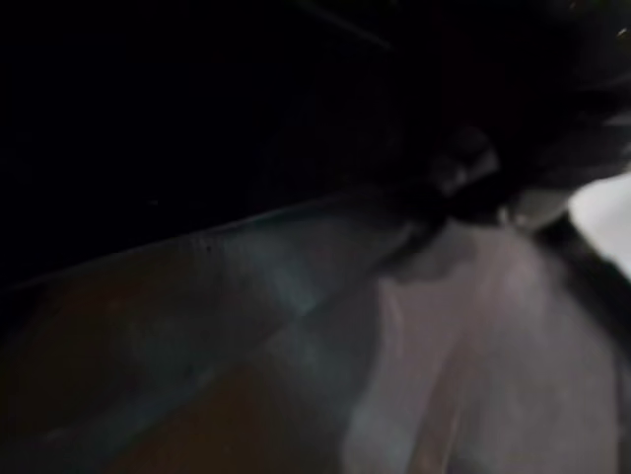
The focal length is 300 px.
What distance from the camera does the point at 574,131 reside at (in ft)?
0.18

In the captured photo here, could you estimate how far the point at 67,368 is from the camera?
0.04 m

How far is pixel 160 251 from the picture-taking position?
5.7cm

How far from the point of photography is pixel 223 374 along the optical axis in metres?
0.06

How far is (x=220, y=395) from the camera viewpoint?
0.05m

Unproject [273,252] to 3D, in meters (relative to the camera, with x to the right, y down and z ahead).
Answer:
(-0.012, 0.001, 0.070)

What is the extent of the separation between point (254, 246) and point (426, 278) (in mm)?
53

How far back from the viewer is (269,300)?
0.07 m

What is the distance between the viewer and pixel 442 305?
9.0 cm

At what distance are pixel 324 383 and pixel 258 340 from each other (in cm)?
1.6

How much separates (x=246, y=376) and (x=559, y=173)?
0.244 ft

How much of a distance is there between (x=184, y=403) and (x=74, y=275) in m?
0.03

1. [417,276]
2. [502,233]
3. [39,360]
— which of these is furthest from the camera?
[502,233]

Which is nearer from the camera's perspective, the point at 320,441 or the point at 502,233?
the point at 320,441

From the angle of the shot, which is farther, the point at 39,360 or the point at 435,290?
the point at 435,290

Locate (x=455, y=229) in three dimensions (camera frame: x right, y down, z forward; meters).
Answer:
(0.046, -0.006, 0.106)

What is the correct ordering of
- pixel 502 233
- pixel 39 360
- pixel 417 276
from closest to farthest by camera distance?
pixel 39 360, pixel 417 276, pixel 502 233

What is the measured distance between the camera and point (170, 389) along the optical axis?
1.95 inches

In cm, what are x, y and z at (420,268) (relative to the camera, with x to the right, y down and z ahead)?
(2.9, 0.6, 9.2)

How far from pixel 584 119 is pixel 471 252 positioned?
5.9cm

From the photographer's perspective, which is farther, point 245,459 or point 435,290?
point 435,290

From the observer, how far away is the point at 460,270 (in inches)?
3.99
